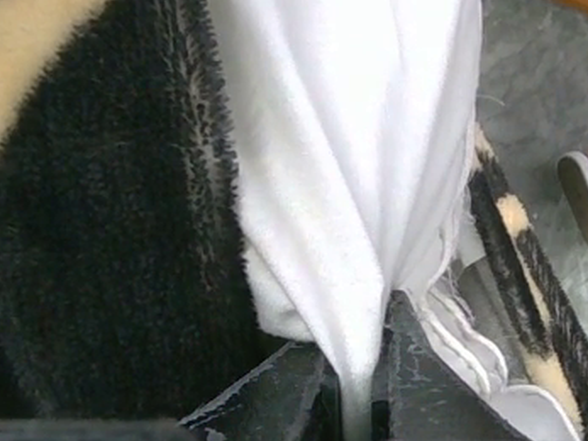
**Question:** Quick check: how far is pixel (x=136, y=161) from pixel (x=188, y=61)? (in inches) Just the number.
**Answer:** 0.7

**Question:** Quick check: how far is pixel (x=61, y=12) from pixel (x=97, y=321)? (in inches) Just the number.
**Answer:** 1.8

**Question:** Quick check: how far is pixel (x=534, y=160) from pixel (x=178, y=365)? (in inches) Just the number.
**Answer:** 14.7

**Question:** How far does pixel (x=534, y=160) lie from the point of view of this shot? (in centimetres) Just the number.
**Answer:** 44.4

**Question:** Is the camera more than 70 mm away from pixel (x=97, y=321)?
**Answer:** yes

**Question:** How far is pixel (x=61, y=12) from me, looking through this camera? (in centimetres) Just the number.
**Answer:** 11.3

